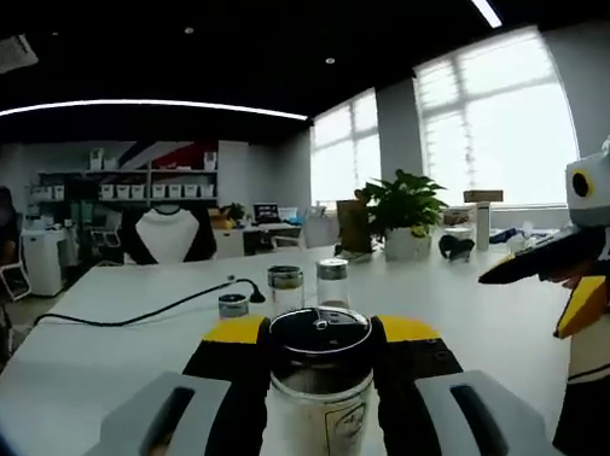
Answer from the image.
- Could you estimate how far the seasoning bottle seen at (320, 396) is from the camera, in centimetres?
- 8.7 centimetres
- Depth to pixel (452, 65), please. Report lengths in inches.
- 78.8 inches
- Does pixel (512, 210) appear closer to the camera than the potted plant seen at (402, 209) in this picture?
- no
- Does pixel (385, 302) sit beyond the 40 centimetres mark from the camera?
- yes
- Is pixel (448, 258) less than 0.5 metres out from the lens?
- no
